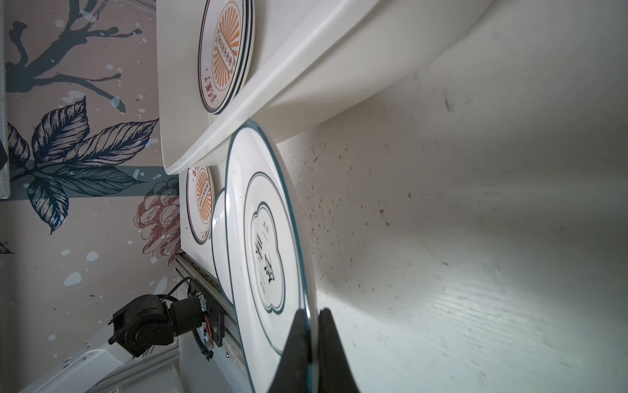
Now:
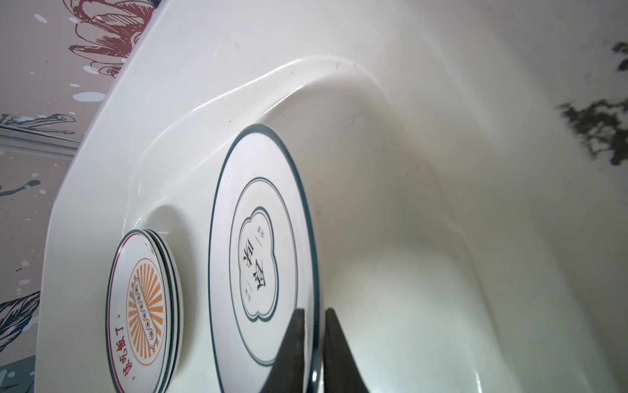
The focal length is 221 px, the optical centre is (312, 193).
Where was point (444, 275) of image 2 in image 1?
out of view
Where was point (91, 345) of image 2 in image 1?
[192, 90]
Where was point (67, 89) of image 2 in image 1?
out of view
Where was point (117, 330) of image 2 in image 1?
[208, 75]
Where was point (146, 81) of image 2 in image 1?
out of view
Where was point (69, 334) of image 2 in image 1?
[178, 75]
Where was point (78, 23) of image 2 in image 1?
out of view
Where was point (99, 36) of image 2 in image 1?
out of view
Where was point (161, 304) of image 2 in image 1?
[241, 7]
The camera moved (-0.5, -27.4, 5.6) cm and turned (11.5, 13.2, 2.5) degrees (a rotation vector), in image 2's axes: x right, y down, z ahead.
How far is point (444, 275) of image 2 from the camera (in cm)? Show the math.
Match in image 1: out of view, so can't triangulate
Depth by eye: about 11.2 cm
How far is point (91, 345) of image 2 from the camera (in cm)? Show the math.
Match in image 1: (192, 90)
Lens distortion: small, but non-square pixels can throw off triangulation
Depth by eye: about 29.5 cm
